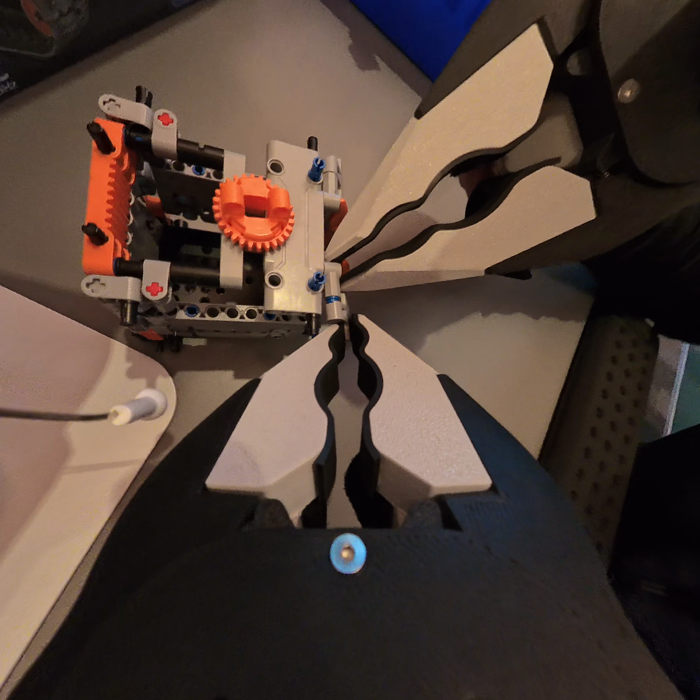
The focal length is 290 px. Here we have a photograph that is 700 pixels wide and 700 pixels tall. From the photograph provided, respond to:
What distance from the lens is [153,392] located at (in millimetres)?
93

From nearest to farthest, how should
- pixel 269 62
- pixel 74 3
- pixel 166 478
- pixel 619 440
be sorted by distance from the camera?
pixel 166 478 → pixel 74 3 → pixel 269 62 → pixel 619 440

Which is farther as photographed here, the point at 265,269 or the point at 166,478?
the point at 265,269

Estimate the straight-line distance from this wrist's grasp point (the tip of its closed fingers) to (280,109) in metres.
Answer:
0.204

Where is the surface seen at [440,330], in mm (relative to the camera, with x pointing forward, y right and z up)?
(259, 80, 17)

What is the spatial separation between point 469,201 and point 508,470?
0.125 metres

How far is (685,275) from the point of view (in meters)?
0.252

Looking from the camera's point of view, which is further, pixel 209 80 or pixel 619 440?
pixel 619 440

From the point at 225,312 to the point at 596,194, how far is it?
145 millimetres

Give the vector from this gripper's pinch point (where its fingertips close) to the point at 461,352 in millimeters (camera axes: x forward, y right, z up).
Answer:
(112, 100, -17)

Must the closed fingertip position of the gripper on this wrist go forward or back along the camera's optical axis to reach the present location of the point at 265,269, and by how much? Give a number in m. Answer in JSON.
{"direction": "back", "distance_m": 0.037}

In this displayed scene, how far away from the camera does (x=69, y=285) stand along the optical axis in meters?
0.169

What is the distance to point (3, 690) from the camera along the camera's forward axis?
0.451ft

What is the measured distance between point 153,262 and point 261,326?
0.047m

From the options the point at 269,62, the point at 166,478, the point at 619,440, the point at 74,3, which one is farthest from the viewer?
the point at 619,440

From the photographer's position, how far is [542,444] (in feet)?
0.923

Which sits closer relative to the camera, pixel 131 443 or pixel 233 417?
pixel 233 417

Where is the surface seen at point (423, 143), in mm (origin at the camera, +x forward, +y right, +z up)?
(104, 26, 73)

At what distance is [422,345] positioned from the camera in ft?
0.820

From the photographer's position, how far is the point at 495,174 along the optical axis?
13.1cm

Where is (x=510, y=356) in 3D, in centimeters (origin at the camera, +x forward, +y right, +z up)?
(28.4, 15.5, -0.7)

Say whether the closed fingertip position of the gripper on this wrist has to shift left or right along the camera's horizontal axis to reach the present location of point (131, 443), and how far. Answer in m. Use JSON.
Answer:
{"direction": "left", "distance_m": 0.124}

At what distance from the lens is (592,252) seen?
111mm

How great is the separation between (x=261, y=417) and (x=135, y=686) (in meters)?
0.049

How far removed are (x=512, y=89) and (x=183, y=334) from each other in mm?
169

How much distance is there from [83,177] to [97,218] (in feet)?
0.420

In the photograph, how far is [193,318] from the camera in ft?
0.390
